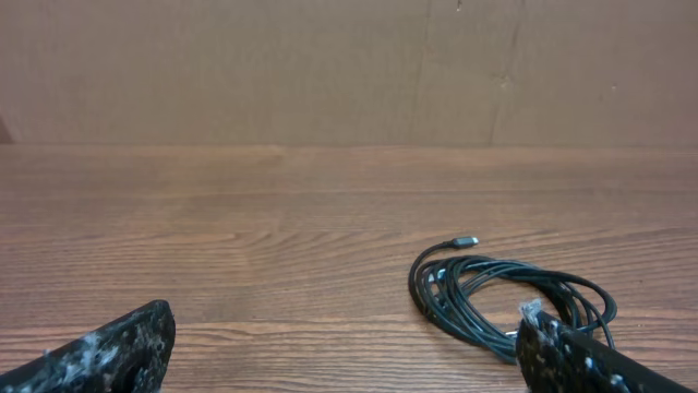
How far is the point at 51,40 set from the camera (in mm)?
511

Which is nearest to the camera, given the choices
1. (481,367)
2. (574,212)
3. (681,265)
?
(481,367)

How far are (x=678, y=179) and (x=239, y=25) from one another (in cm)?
70.7

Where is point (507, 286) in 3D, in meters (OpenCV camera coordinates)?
(0.150, 0.085, 0.335)

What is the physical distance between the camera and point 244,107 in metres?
0.576

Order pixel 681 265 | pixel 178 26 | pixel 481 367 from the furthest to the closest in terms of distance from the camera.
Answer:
pixel 178 26 > pixel 681 265 > pixel 481 367

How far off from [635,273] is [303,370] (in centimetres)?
34.2

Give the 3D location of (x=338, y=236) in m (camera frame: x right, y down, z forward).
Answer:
(-0.012, 0.043, 0.394)

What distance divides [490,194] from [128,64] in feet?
1.858

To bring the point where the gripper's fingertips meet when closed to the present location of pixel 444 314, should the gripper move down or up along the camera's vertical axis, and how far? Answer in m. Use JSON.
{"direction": "down", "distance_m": 0.062}

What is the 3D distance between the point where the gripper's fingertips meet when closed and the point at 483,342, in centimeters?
21.6

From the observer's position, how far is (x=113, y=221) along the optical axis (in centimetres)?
40.8

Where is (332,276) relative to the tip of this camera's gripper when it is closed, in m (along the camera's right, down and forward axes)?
(-0.016, 0.042, 0.244)

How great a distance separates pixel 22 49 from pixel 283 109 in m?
0.382

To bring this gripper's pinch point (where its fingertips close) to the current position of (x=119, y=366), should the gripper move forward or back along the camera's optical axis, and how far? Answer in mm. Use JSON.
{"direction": "back", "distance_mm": 22}

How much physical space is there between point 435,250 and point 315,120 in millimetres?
323

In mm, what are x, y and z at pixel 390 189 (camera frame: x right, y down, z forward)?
(57, -11, 488)

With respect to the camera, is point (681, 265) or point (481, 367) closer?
point (481, 367)

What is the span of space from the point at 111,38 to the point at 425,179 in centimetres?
50.3

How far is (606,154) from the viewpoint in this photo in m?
0.617

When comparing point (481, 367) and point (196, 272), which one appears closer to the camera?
point (481, 367)

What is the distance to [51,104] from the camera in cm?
55.6

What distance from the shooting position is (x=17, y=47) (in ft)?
1.682

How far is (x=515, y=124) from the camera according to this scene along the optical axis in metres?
0.625

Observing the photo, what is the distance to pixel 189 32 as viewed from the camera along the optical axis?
0.515 m

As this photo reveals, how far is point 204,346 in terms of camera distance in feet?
0.888
